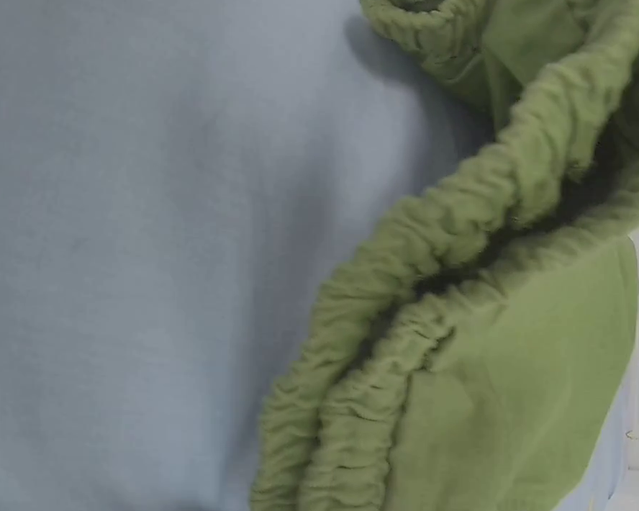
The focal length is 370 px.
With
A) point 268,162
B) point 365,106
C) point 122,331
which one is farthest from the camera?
point 365,106

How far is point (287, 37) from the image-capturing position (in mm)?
102

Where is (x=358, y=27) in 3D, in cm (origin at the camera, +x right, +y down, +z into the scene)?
(1.1, -8.0, 12.4)

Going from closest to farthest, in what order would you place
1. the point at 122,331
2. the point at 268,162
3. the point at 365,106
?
the point at 122,331 < the point at 268,162 < the point at 365,106

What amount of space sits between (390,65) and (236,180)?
0.08 meters

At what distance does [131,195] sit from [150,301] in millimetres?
20

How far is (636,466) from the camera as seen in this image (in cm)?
58.2

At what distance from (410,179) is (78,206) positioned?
10.1 cm

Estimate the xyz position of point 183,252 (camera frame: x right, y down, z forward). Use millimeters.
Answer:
(-27, -1, 75)

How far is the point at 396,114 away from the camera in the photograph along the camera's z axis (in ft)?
0.42

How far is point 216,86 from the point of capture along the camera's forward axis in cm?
8.5

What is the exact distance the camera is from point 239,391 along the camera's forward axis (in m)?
0.08

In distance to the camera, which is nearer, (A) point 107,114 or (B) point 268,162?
(A) point 107,114

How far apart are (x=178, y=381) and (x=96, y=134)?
49mm

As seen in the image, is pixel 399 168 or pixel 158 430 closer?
pixel 158 430

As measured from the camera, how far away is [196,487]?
0.07 meters

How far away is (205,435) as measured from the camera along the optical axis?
0.07 metres

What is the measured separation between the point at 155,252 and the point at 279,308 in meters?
0.03

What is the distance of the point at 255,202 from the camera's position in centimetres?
8.8

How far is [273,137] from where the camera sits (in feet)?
0.31

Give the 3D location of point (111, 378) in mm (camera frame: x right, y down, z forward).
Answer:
(-38, 20, 62)

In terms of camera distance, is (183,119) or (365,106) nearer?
(183,119)

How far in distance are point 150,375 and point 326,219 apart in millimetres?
58
